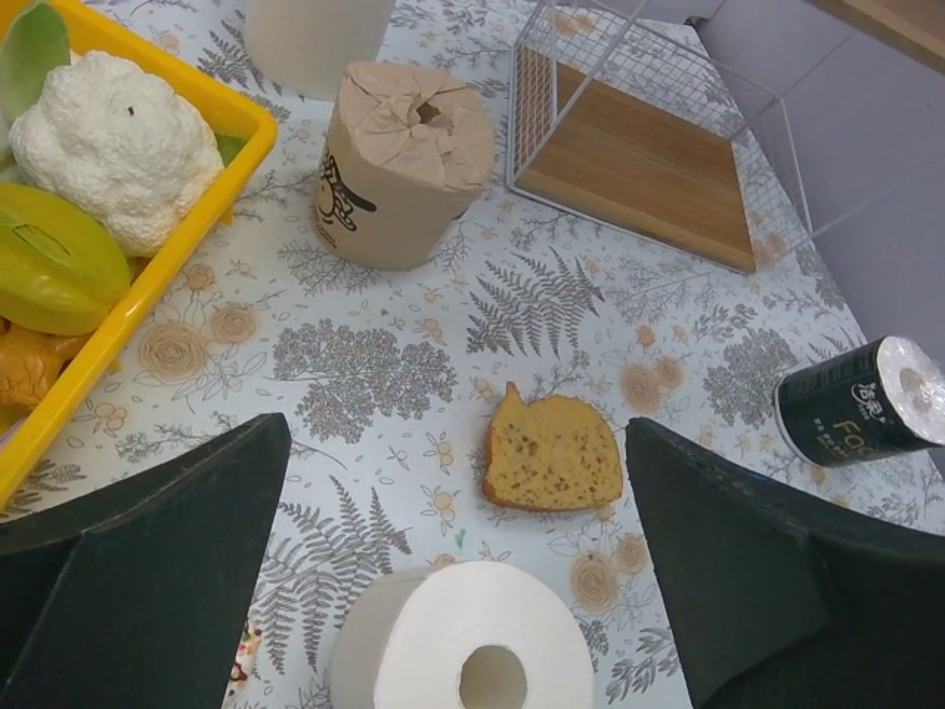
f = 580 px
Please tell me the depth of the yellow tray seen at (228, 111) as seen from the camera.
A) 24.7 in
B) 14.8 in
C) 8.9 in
B
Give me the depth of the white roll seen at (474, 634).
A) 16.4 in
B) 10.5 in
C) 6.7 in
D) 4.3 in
B
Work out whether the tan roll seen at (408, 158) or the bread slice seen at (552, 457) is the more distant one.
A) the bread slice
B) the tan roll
A
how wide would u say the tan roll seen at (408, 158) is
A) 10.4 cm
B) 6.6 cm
A
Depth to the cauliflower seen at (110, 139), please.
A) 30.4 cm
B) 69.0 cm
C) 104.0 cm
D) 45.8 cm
A
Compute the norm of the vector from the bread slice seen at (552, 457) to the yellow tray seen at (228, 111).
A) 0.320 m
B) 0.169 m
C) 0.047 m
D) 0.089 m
A
